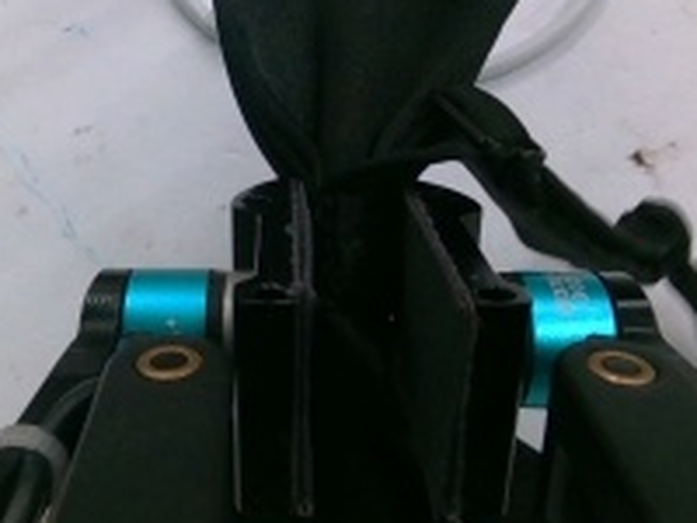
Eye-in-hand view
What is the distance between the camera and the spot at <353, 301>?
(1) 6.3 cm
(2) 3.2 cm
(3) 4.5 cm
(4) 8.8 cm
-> (4) 8.8 cm
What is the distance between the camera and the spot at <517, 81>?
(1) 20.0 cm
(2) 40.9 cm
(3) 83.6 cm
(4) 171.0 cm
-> (1) 20.0 cm
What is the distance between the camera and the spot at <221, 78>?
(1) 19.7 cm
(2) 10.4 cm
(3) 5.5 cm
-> (1) 19.7 cm
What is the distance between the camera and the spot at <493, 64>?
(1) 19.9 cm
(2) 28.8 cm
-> (1) 19.9 cm
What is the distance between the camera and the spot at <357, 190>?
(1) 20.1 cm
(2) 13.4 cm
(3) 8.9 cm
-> (3) 8.9 cm
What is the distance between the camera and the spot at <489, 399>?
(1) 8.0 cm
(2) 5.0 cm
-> (1) 8.0 cm
